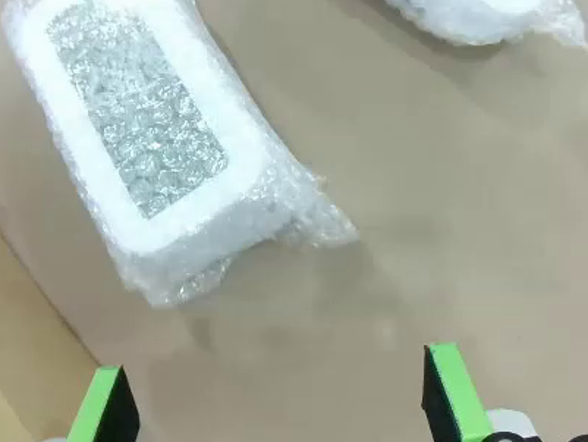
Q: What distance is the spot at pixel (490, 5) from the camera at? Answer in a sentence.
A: The depth is 0.199 m.
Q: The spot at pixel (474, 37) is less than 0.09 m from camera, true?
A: No.
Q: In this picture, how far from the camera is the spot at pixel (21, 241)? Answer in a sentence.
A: It's about 0.268 m away.
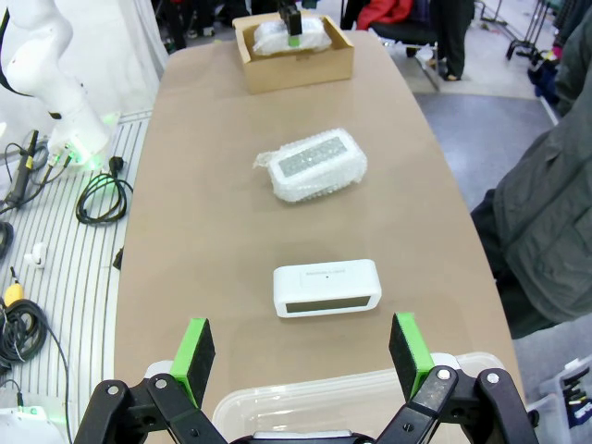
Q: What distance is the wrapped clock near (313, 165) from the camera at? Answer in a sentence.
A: The depth is 0.518 m.
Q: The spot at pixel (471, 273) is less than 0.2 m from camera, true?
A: No.
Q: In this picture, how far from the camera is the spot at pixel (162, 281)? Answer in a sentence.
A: It's about 0.492 m away.
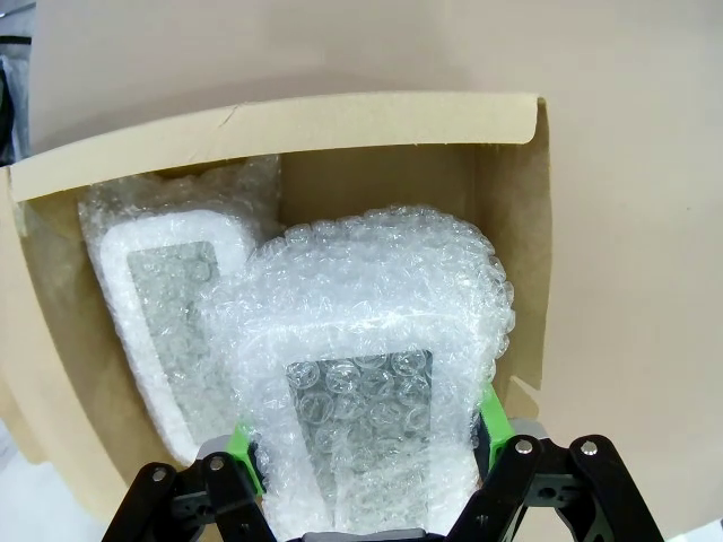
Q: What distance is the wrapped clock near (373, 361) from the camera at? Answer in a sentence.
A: The depth is 0.104 m.
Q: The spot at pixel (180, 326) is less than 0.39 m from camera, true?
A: Yes.
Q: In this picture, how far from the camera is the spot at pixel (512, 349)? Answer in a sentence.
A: It's about 0.153 m away.
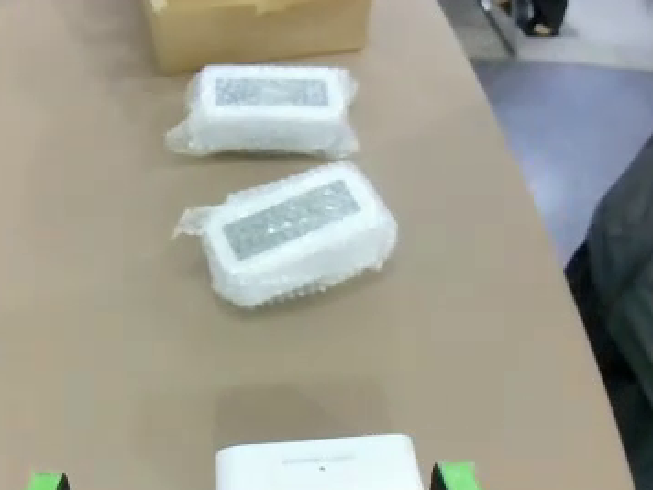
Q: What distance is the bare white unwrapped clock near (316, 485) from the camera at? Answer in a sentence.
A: The depth is 0.404 m.
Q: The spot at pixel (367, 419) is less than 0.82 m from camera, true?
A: Yes.
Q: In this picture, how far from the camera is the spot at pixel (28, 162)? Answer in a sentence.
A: It's about 0.621 m away.
